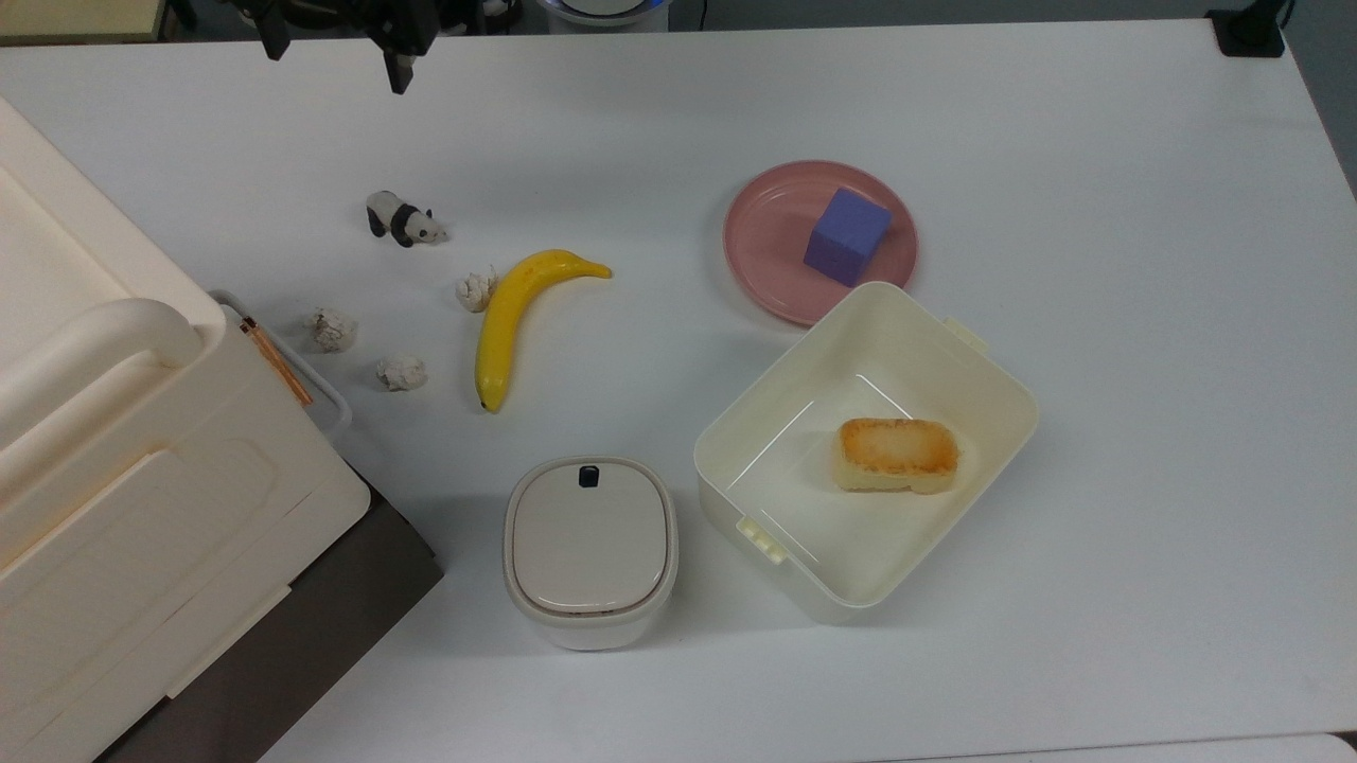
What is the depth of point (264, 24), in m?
0.63
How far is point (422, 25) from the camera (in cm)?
61.6
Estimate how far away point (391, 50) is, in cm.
61.5
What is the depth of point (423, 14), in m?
0.60
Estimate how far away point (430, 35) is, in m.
0.62
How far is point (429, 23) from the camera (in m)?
0.61
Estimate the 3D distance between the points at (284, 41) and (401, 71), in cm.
9.5
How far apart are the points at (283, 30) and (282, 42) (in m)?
0.009
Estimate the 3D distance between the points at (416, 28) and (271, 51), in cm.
13.1
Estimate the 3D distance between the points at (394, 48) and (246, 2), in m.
0.10
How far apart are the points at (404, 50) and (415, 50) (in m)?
0.01
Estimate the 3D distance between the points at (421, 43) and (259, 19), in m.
0.12
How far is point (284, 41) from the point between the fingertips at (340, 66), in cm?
4.2
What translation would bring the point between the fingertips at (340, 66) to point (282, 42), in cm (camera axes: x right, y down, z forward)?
-4.0, -1.5, -0.3
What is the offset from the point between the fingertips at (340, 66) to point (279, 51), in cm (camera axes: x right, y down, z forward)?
-4.2, -0.9, -0.4
